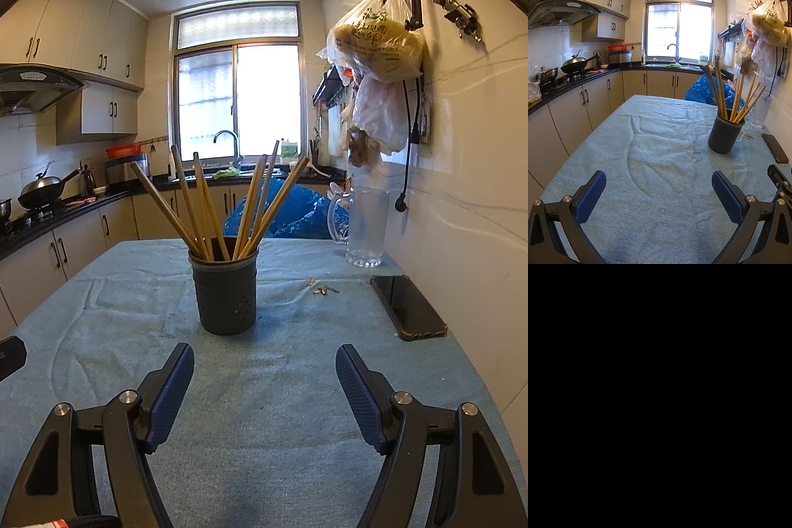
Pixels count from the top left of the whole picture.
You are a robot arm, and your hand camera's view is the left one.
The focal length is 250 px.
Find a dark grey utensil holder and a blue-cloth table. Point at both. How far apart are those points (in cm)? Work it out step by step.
Dark grey utensil holder: at (225, 293), depth ≈ 27.3 cm
Blue-cloth table: at (269, 406), depth ≈ 21.1 cm
Gap in the image plane ≈ 11.3 cm
Depth gap = 27.3 − 21.1 = 6.2 cm
Straight-line distance = √(gap in the image plane² + depth gap²) = √(11.3² + 6.2²) = 12.9 cm
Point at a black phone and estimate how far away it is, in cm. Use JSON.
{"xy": [407, 306], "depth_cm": 33.1}
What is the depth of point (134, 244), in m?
0.60
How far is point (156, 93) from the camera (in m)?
1.58
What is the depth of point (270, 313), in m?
0.34
